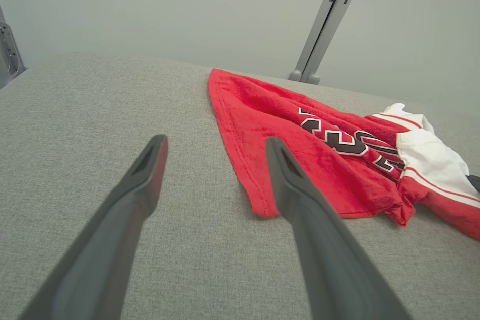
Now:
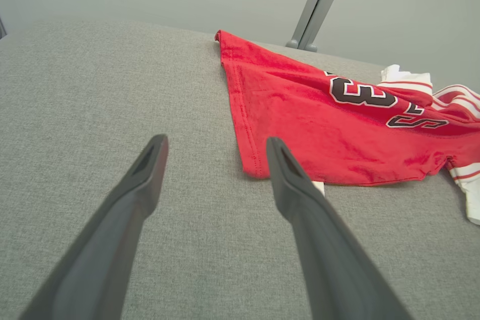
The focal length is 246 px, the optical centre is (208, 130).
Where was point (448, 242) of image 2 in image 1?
[455, 281]
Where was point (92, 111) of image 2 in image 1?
[108, 147]
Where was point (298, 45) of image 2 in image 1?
[300, 78]
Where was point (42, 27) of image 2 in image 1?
[60, 63]
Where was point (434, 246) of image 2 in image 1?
[441, 285]
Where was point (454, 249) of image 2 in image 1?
[461, 288]
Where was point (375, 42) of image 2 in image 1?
[376, 72]
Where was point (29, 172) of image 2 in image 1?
[49, 209]
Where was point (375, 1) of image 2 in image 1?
[375, 34]
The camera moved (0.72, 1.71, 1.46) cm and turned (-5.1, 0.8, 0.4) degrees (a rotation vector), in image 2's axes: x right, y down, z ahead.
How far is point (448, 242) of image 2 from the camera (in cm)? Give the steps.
In image 1: (455, 281)
Lens distortion: too large to triangulate
Depth by eye ≈ 22.8 cm
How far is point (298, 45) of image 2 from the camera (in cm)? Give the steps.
In image 1: (300, 78)
Lens distortion: small
Corrected for the turn = (300, 78) rotated by (5.1, -0.8, -0.4) degrees = (298, 54)
Shift in y = 54 − 45 = 9 px, too small to triangulate
Depth by eye ≈ 81.4 cm
